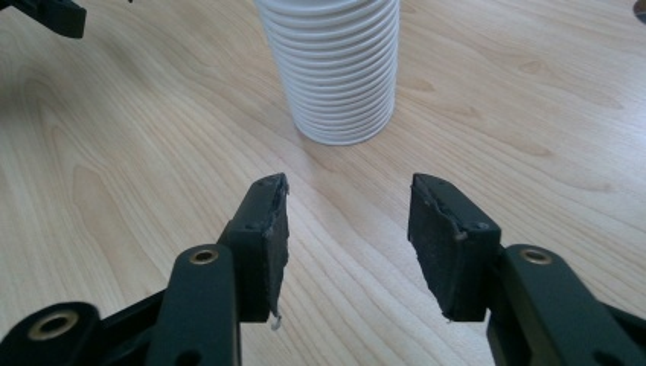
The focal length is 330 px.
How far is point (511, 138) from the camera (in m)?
0.203
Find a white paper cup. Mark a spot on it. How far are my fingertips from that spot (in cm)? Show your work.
Where the fingertips would meet: pixel (348, 202), depth ≈ 11.2 cm
White paper cup: pixel (332, 37), depth ≈ 15.1 cm
Ahead = object depth − fingertip depth = 15.1 − 11.2 = 3.9 cm
Right of the fingertips ≈ -0.4 cm
Down from the fingertips ≈ -7.3 cm
Distance = √(ahead² + right² + down²) = √(3.9² + (-0.4)² + (-7.3)²) = 8.3 cm
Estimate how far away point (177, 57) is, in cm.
29.7
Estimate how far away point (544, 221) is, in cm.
17.4
